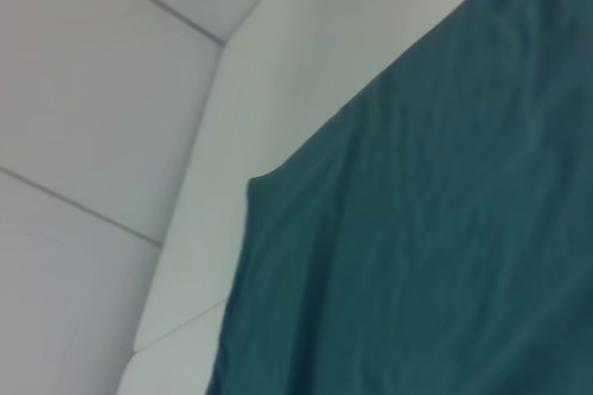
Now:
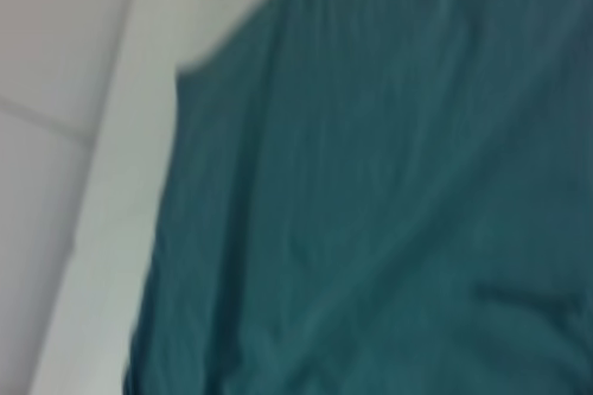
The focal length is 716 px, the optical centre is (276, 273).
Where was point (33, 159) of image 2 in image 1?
[103, 262]
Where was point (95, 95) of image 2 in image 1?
[166, 201]
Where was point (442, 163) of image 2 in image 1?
[539, 298]
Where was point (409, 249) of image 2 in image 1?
[503, 394]
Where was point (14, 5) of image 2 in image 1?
[95, 116]
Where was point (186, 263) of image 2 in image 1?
[250, 381]
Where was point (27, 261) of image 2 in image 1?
[89, 363]
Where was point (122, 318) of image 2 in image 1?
out of view
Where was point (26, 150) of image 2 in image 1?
[97, 252]
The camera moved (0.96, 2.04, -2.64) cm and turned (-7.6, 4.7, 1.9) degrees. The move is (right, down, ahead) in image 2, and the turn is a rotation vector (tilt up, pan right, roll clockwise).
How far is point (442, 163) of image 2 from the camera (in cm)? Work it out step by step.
Match in image 1: (539, 298)
Lens distortion: small
With the camera's turn undone = (539, 298) rotated by (7.6, -4.7, -1.9) degrees = (474, 196)
Shift in y = 196 − 163 = 33 px
Pixels from centre = 196 − 273 = -77 px
Depth = (focal length × move down − pixels from centre × move ahead) / shift = (716 × 2.04 − (-77) × (-2.64)) / 33 = (1460.64 − 203.28) / 33 = 1257.36 / 33 = 38.1 cm
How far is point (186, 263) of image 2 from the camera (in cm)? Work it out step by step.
Match in image 1: (250, 381)
Lens distortion: small
With the camera's turn undone = (250, 381) rotated by (7.6, -4.7, -1.9) degrees = (193, 287)
Shift in y = 287 − 263 = 24 px
Pixels from centre = 287 − 273 = 14 px
Depth = (focal length × move down − pixels from centre × move ahead) / shift = (716 × 2.04 − 14 × (-2.64)) / 24 = (1460.64 − (-36.96)) / 24 = 1497.6 / 24 = 62.4 cm
